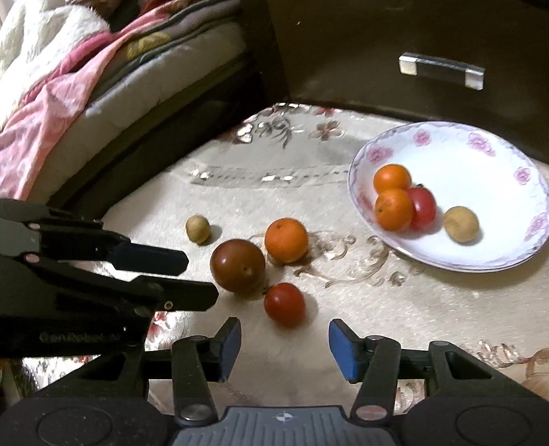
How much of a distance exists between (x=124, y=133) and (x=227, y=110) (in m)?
0.16

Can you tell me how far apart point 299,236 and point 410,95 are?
22.1cm

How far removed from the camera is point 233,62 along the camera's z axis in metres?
0.41

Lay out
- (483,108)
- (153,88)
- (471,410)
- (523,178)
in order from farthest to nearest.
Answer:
(153,88), (483,108), (523,178), (471,410)

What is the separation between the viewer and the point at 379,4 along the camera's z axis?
238 millimetres

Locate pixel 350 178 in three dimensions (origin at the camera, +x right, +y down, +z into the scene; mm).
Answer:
(63, -38, 241)

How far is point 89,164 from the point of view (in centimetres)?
30.2

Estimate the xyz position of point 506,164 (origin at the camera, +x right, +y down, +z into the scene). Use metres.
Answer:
(0.218, -0.062, 0.217)

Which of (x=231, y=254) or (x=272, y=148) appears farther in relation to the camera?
(x=272, y=148)

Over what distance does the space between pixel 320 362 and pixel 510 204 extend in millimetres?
209

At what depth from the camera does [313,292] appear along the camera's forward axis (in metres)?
0.22

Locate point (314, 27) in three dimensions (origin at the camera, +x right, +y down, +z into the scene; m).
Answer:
(0.046, -0.244, 0.309)

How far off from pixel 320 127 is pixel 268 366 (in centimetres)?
28.6

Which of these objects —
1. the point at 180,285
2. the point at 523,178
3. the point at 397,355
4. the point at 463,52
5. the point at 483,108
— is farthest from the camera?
the point at 483,108

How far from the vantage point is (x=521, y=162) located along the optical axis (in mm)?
201

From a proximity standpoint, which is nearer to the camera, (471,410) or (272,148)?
(471,410)

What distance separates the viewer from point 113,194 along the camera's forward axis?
0.33m

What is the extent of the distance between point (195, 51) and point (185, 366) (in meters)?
0.40

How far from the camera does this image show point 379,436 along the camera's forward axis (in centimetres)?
4.3

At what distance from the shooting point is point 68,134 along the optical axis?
0.868 ft

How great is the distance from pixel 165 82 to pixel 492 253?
39.6 centimetres

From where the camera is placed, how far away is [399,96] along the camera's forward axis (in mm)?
307
